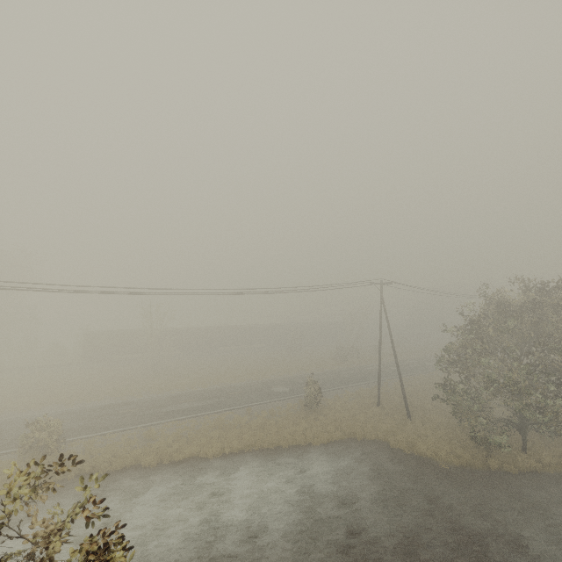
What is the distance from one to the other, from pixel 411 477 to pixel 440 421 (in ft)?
29.8

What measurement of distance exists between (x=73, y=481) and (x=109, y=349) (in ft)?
105

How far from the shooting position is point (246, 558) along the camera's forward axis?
11.3 m

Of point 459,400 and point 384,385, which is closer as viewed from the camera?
point 459,400

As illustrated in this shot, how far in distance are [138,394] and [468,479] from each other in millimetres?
30136

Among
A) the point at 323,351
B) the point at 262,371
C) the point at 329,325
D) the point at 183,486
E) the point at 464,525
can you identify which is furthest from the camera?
the point at 329,325

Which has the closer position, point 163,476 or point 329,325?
point 163,476

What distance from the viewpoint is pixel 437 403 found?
26.8 m

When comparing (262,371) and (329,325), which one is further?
(329,325)

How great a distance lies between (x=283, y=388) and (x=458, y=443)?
686 inches

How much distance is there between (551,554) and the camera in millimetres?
11484

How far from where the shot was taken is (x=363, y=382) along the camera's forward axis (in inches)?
1377

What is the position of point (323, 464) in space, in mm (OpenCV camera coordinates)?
(2726, 11718, 17984)

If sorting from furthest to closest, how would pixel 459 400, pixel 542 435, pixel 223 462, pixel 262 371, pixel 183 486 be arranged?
1. pixel 262 371
2. pixel 542 435
3. pixel 459 400
4. pixel 223 462
5. pixel 183 486

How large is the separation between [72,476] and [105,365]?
30882mm
